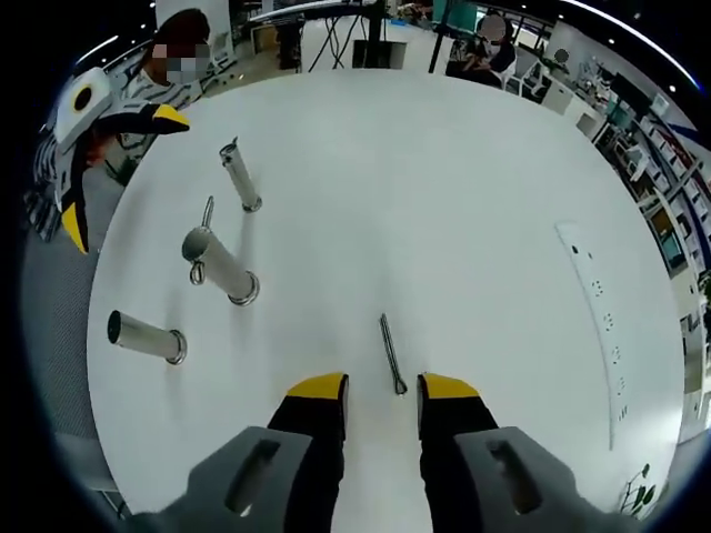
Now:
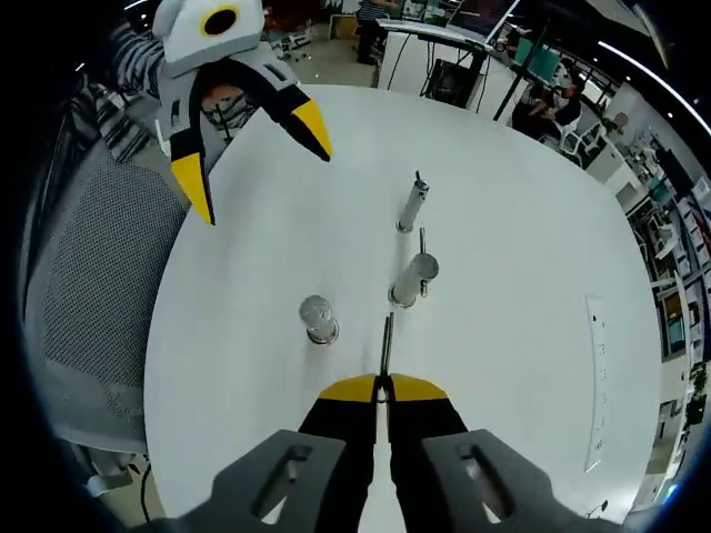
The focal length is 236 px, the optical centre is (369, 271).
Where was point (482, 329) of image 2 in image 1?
[370, 308]
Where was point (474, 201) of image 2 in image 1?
[353, 148]
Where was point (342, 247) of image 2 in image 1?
hidden
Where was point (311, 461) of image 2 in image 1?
on the gripper
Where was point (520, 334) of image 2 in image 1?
[446, 302]
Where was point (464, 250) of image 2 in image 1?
[333, 207]
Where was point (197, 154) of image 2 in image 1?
moved
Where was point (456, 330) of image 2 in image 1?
[323, 319]
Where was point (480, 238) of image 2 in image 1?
[359, 186]
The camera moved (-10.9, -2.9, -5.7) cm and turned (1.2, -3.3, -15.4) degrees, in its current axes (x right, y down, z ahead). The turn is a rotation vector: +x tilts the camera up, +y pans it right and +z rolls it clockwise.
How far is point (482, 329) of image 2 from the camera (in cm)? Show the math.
Match in image 1: (370, 308)
Lens distortion: too large to triangulate
Depth ≈ 20.8 cm
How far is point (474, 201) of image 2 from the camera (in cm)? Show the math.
Match in image 1: (353, 148)
Lens distortion: too large to triangulate
Depth ≈ 28.0 cm
